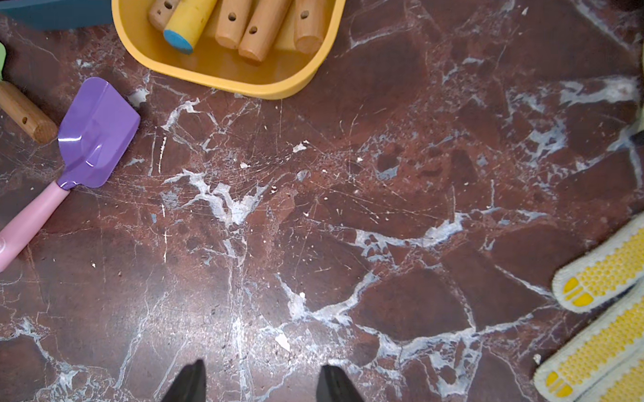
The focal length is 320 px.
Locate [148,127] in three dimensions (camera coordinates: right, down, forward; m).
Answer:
(-0.163, -0.064, 0.273)

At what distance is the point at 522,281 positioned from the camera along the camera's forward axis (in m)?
0.288

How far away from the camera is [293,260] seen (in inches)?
11.06

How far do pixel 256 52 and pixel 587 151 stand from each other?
261 mm

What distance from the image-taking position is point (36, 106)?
9.72 inches

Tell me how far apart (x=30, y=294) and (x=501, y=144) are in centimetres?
45.1

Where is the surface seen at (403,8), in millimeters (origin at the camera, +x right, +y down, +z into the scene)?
(64, -147, 277)

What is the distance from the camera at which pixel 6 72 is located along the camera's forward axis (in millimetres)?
266

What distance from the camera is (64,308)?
0.277m

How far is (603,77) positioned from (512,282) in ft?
0.517

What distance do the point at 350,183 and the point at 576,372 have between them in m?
0.213

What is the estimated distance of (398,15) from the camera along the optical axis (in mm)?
277

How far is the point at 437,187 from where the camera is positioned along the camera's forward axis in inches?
11.15

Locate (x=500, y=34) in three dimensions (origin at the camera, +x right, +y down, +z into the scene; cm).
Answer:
(13.5, -12.2, 28.0)

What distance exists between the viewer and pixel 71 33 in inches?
10.53

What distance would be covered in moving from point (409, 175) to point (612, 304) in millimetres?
170

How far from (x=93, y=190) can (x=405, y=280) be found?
29.7 cm

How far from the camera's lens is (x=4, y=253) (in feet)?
0.810
